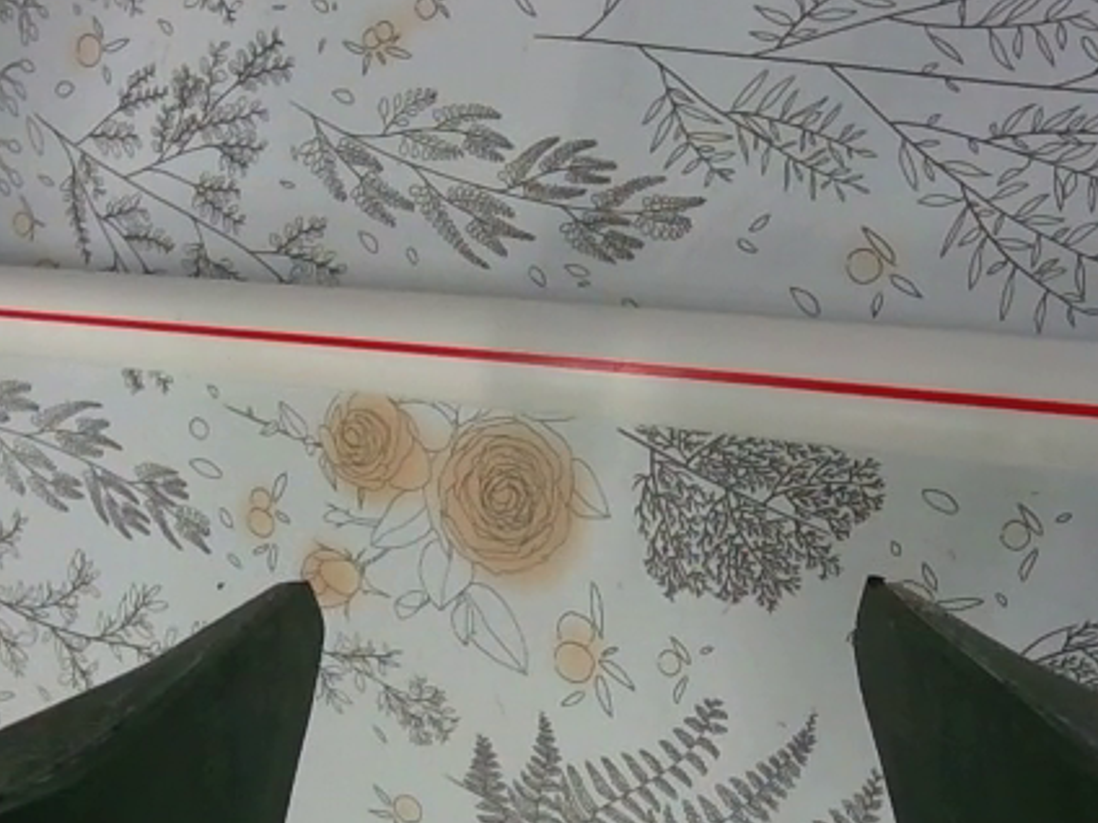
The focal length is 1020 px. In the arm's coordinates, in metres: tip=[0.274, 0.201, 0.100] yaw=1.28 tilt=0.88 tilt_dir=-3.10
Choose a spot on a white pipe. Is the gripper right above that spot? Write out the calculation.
White pipe: at (630, 350)
Spot straight below the gripper: (726, 541)
Offset right in the image ≈ -0.015 m
Offset up in the image ≈ 0.043 m
Image right, in the arm's axes = (cos(yaw), sin(yaw)) = (cos(1.28), sin(1.28)) = (0.287, 0.958)
Image up, in the arm's axes = (-sin(yaw), cos(yaw)) = (-0.958, 0.287)
Move = offset right × image right + offset up × image up = -0.015 × (0.287, 0.958) + 0.043 × (-0.958, 0.287) = (-0.045, -0.002) m
Goal = tip + move = (0.274, 0.201) + (-0.045, -0.002) = (0.229, 0.199) m
Distance to move = √((-0.045)² + (-0.002)²) = 0.045 m
Lined up (within 0.02 m)? 0.045 ≥ 0.02, so no
